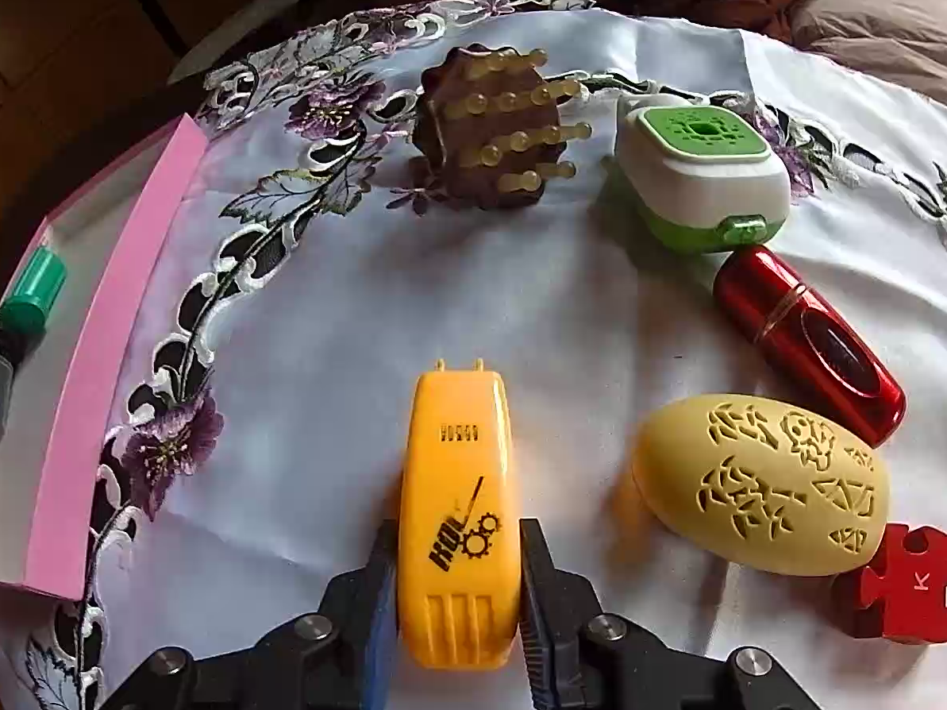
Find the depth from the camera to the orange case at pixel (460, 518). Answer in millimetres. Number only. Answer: 100
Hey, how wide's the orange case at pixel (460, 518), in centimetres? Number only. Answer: 2.6
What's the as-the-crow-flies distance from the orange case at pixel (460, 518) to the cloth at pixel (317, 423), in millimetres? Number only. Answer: 71
